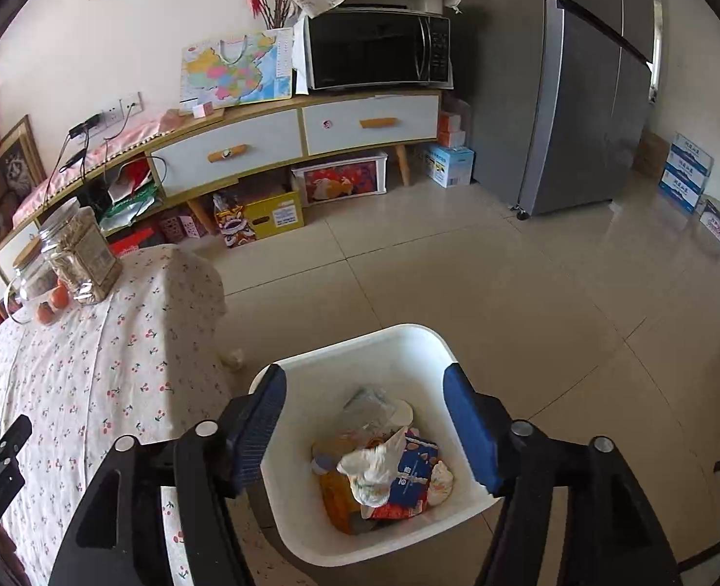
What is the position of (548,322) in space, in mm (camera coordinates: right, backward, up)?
(471, -645, -74)

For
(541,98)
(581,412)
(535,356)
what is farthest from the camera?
(541,98)

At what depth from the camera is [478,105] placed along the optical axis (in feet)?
2.940

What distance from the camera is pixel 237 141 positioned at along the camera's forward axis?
0.763 metres

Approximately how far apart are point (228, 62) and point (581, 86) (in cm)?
115.8

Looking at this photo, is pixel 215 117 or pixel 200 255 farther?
pixel 200 255

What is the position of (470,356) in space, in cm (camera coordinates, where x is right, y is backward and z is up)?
(23.7, -60.6, -13.6)

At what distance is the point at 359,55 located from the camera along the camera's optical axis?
0.661 meters

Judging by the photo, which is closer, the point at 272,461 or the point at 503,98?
the point at 272,461

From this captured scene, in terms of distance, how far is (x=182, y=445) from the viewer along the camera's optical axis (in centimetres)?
6.3

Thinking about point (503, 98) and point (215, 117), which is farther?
point (503, 98)

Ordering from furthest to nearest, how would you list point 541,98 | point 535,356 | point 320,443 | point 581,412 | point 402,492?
1. point 541,98
2. point 535,356
3. point 581,412
4. point 320,443
5. point 402,492

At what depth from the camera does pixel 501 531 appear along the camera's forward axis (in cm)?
3.9

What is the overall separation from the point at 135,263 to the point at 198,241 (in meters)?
0.635

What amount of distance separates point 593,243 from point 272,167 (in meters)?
1.161

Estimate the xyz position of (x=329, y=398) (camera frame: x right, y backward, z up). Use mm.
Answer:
(-40, -377, -138)

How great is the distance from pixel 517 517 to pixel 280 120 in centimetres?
95.4

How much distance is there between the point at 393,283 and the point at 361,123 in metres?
0.531

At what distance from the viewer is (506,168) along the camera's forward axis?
916 millimetres

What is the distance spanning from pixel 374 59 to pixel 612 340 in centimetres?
102.9

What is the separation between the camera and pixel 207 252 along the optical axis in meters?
0.909

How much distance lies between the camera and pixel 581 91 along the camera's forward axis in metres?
0.580

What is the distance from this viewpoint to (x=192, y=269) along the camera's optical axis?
46.5 cm
